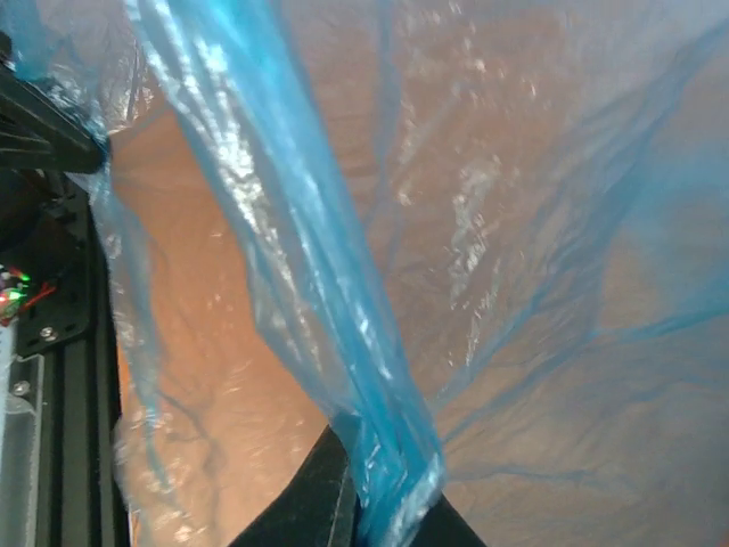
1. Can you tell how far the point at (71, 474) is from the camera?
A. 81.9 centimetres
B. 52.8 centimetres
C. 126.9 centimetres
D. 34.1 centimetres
D.
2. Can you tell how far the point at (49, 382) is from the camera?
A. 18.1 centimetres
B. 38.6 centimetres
B.
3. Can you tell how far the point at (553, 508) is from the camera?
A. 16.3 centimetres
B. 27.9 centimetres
B.
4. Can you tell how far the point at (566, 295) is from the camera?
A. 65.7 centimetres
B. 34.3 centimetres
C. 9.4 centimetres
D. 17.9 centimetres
B.
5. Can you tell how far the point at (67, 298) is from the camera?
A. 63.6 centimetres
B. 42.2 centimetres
B.
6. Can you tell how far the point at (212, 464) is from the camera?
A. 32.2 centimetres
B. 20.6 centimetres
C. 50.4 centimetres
A.
